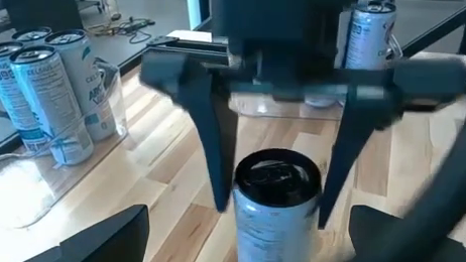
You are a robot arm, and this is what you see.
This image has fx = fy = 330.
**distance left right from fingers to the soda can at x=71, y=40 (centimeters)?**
left: 22 centimeters

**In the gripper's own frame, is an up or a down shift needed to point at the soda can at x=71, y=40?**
up

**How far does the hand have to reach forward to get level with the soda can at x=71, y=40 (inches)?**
14 inches

